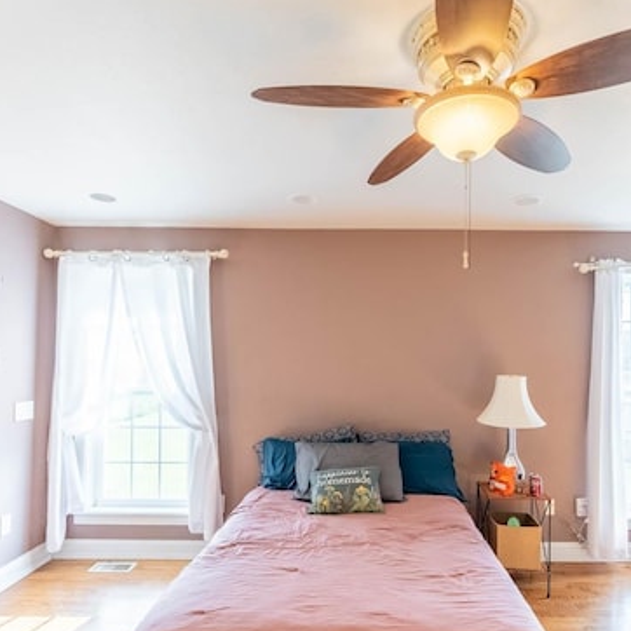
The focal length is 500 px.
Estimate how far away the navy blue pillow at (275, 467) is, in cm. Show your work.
Edge pixels: (277, 437), (277, 489)
Actual size ≈ 34.3 cm
Size in the image = 489 - 437 = 52 px
Depth = focal length · actual size / size in the image = 500 · 34.3 / 52 = 329.8 cm
